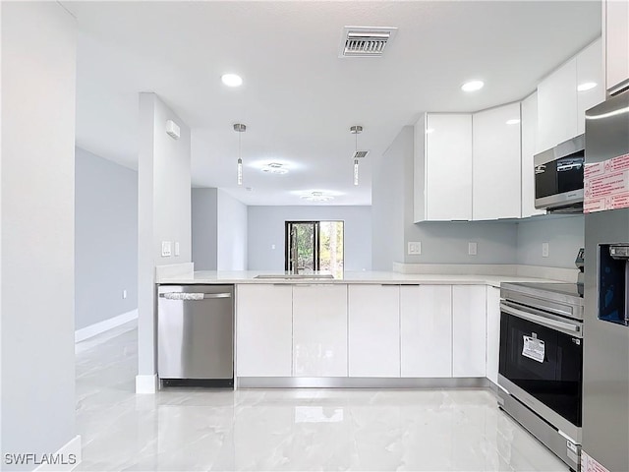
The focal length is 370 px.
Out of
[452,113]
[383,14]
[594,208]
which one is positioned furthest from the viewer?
[452,113]

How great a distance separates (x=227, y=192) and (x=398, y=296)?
245 inches

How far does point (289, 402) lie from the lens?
9.12ft

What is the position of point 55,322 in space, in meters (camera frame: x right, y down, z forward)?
(-1.27, 0.42, 1.83)

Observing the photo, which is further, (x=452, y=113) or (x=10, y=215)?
(x=452, y=113)

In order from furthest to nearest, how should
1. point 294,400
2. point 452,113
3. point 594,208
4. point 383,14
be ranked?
point 452,113 > point 294,400 > point 383,14 > point 594,208

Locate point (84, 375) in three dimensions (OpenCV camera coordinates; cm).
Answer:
(-207, 125, 337)

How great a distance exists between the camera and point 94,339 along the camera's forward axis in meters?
4.71

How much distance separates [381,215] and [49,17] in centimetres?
407

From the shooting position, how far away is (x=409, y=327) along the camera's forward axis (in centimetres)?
302

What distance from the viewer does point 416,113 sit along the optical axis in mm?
3402

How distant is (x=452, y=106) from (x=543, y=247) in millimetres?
1435

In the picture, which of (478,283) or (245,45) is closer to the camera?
(245,45)

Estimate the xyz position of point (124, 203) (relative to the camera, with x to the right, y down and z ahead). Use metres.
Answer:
(-2.93, -0.51, 5.77)

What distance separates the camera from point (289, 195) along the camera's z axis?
8844mm

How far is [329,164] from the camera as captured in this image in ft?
18.4

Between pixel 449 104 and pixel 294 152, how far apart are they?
2.24 m

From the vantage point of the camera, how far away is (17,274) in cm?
158

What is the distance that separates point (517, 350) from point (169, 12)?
2.82 m

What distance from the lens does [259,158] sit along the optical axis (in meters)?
5.22

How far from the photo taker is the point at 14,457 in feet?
5.09

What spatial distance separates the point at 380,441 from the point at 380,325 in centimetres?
97

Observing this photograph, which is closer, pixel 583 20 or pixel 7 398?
pixel 7 398
